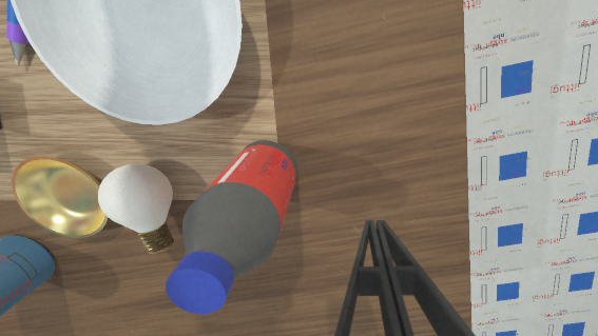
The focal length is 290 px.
Q1. Along the gripper frame's vertical axis, how far is the bowl located at column 128, row 14 from where the gripper points? Round it.
A1. Up by 8 centimeters

Q2. Which direction and how far sideways to align the fingertips with the bowl located at column 59, row 196? Round it.
A2. Left by 30 centimeters

Q3. Across and up/down, how far is the spot at pixel column 41, row 78 from where the TCP is pointing? Round it.
A3. Left by 28 centimeters, up by 3 centimeters

Q4. To grab the bulb, do I steer left or right?
A4. Left

Q5. Which way is the spot at pixel column 388, row 3 from the hand, and how far along each of the hand's axes? Round it.
A5. Right by 3 centimeters, up by 9 centimeters, forward by 18 centimeters

Q6. Looking down from my wrist, is the bottle off to my left?
A6. Yes

Q7. how far to the spot at pixel column 251, row 222 from the fingertips
Round it.
A7. 9 centimeters

Q8. How far ahead along the tool axis is the bottle from the TCP? Round it.
A8. 4 centimeters

